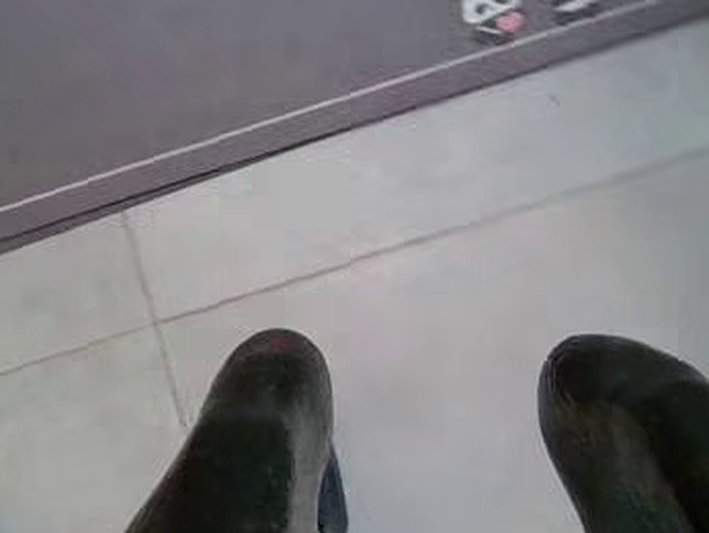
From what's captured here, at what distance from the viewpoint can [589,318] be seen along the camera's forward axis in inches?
25.66

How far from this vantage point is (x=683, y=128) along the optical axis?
0.666 metres

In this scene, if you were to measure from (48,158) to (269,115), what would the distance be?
185 millimetres

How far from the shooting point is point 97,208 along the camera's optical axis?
680 millimetres

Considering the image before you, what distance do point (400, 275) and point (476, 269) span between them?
60 mm

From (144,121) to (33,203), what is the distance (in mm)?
113

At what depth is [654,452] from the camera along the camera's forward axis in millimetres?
70

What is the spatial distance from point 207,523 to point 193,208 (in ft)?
2.072

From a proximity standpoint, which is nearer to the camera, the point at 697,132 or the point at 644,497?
the point at 644,497

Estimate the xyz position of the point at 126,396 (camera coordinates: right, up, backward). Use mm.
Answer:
(-184, -105, -661)

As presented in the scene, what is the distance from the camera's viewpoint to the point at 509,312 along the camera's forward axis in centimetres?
65.5

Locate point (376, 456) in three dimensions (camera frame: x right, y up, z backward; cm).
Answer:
(1.7, -15.0, -64.5)

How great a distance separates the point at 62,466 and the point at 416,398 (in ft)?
0.949

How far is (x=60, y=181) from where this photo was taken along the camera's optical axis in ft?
2.238

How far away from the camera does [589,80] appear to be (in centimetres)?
67.4

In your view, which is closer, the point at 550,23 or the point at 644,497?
the point at 644,497

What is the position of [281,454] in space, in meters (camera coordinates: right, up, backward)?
(-0.006, -0.016, -0.069)

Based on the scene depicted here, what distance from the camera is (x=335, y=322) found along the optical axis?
66.1 cm

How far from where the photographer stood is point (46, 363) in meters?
0.667

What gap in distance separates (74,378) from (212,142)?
221mm
